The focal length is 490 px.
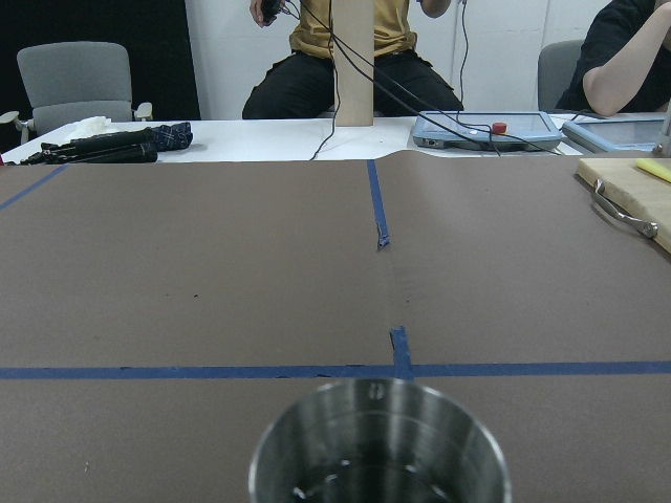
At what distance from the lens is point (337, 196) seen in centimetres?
52.8

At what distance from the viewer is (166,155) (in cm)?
102.1

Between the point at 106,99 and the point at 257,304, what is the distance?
2.14 meters

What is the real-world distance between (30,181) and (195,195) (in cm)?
22.4

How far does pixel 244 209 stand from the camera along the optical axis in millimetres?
503

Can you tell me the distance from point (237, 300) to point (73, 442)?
14.0 cm

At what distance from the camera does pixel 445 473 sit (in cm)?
20.8

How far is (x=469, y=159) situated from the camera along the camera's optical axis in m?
0.62

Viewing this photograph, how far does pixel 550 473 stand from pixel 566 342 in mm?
103

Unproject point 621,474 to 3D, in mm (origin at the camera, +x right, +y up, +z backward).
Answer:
(130, -100, -221)

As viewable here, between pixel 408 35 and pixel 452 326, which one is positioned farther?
pixel 408 35

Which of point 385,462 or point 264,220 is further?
point 264,220

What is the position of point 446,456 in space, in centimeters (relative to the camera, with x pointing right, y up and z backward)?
(4.7, -8.6, -20.8)

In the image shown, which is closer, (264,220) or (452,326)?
(452,326)

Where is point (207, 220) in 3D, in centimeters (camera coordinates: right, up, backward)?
(-12.7, 3.3, -48.1)

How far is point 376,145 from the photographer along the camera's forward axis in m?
1.05

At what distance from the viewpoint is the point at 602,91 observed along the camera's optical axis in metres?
1.23

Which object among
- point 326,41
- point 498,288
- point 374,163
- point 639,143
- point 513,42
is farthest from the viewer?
point 513,42

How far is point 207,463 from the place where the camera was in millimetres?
232

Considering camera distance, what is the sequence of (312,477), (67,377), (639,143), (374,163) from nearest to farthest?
1. (312,477)
2. (67,377)
3. (374,163)
4. (639,143)

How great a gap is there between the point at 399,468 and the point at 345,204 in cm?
32.8

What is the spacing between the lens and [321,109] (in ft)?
4.83

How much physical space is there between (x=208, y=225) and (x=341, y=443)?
30.4cm
